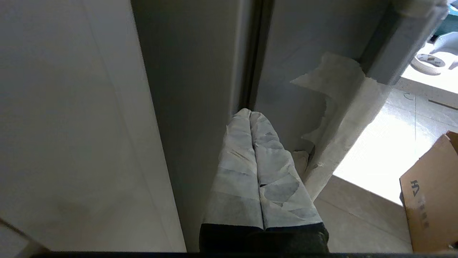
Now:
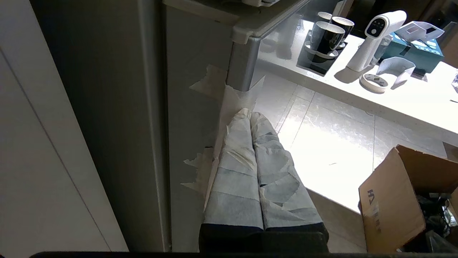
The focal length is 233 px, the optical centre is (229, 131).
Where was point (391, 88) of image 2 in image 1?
[449, 68]
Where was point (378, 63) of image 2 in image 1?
[431, 41]
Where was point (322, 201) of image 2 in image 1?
[359, 192]
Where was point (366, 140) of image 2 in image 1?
[406, 127]
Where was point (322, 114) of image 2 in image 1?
hidden
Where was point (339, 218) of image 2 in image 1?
[379, 210]
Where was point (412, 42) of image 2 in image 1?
out of view
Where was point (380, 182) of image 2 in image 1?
[427, 173]
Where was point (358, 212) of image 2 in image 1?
[400, 204]
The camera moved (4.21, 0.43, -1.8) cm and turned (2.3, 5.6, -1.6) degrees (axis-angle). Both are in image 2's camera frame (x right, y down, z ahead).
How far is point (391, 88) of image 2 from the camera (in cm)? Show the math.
Match in image 1: (449, 68)
Lens distortion: small
With the camera's turn undone = (449, 68) rotated by (-2.3, -5.6, 1.6) degrees = (409, 88)
Parallax in x = 409 - 391 = 18 px
Pixels from centre = 409 - 229 = 180 px
Depth = (focal length * move right - pixels from centre * move ahead) / parallax = (233 * 4.21 - 180 * (-1.8)) / 18 = (980.93 - (-324)) / 18 = 1304.93 / 18 = 72.5 cm
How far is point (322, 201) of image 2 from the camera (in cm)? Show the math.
Match in image 1: (359, 192)
Lens distortion: small
With the camera's turn undone = (359, 192) rotated by (-2.3, -5.6, 1.6) degrees = (330, 202)
Parallax in x = 330 - 322 = 8 px, too small to triangulate
Depth: about 132.1 cm
